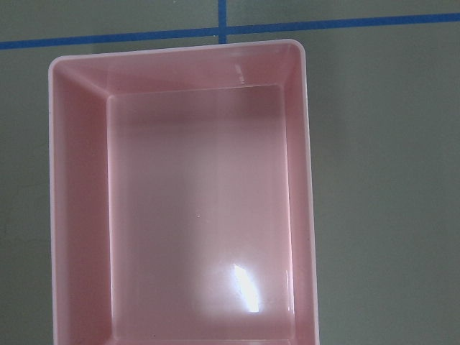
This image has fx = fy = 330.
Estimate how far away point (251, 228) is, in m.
0.399
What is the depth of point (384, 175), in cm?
39.1
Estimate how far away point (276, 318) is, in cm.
39.3
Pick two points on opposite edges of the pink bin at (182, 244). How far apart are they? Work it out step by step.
Actual size ~ 24.6 cm
Opposite edges: (51, 198), (311, 192)
Apparent size = sqrt((311 - 51)**2 + (198 - 192)**2) = 260 px
